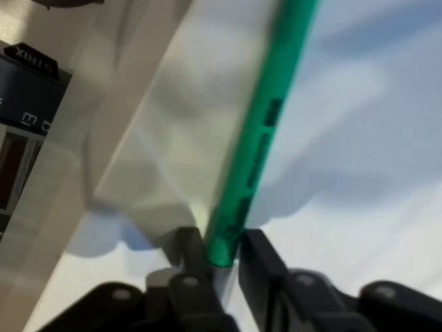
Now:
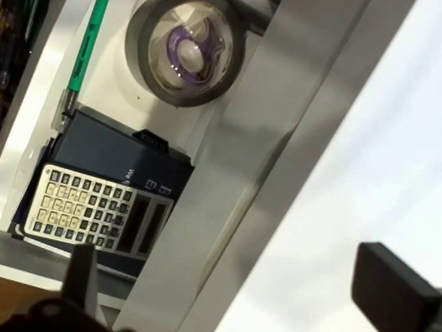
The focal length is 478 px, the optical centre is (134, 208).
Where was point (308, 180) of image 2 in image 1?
[141, 107]
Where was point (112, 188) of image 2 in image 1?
out of view
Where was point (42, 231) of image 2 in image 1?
out of view
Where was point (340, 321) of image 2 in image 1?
hidden
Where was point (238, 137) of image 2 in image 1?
[106, 46]
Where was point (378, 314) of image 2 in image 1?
on the gripper
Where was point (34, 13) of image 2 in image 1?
out of view
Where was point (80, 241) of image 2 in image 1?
out of view
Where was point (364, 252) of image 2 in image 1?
on the gripper
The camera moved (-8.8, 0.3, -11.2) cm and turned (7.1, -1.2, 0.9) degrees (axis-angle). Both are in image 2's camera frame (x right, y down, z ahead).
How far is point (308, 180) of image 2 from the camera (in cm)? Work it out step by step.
In image 1: (141, 107)
Lens distortion: small
With the camera's turn undone = (141, 107) rotated by (-7.1, 1.2, -0.9) degrees = (150, 167)
Parallax in x = 150 - 308 = -158 px
Pixels from centre = 150 - 134 = 16 px
Depth = (focal length * move right - pixels from centre * move ahead) / parallax = (478 * (-8.8) - 16 * (-11.2)) / (-158) = (-4206.4 - (-179.2)) / (-158) = -4027.2 / (-158) = 25.5 cm
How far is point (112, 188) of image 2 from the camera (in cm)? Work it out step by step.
In image 1: out of view, so can't triangulate
Estimated depth: about 45.4 cm
